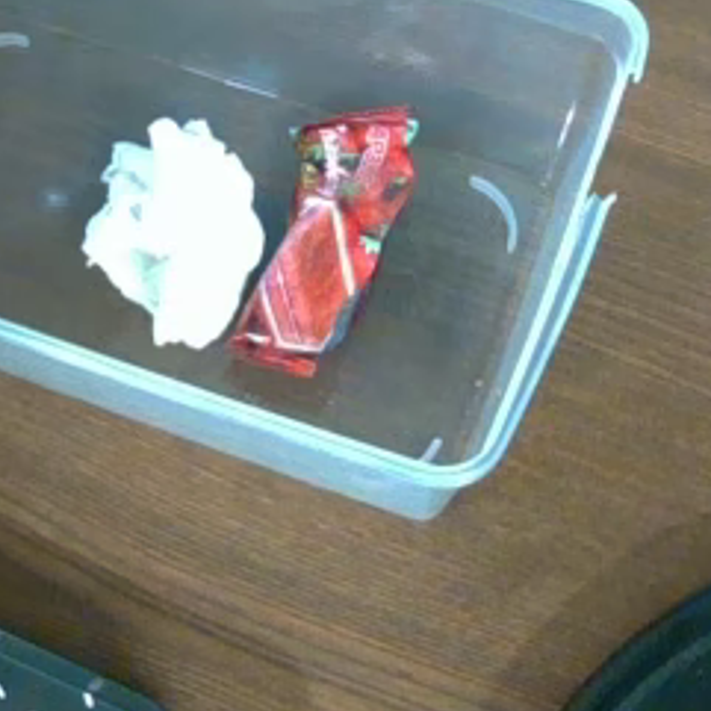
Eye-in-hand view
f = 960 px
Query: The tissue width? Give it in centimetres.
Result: About 6.8 cm across.
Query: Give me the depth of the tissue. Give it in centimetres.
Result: Approximately 37.3 cm.
